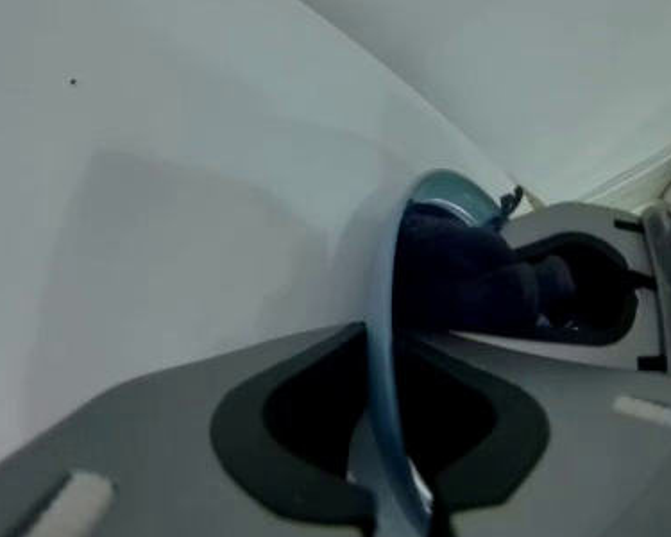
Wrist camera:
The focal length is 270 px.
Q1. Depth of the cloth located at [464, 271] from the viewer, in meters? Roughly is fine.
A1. 0.10 m

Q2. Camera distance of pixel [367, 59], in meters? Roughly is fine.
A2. 0.26 m

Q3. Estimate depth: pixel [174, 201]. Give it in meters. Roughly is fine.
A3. 0.10 m

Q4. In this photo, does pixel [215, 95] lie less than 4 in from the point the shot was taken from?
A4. no

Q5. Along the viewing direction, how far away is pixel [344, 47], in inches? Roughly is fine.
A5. 9 in

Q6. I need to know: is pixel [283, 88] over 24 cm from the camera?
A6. no

